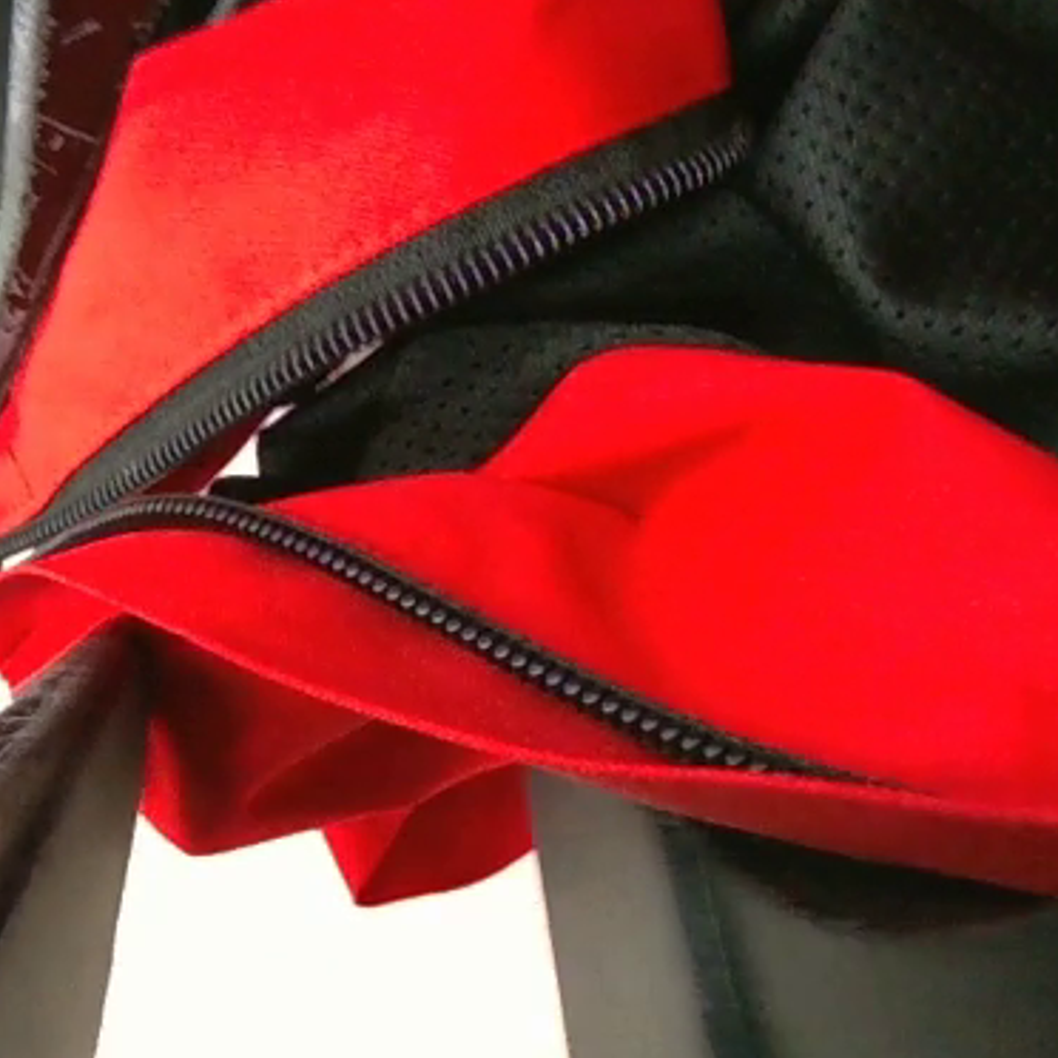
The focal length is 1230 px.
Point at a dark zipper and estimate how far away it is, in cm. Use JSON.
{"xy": [652, 169], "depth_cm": 12.3}
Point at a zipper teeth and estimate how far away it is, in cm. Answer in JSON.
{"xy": [570, 226], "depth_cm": 12.3}
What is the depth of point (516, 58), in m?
0.122
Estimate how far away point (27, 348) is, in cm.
15.4
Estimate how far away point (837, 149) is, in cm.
13.4
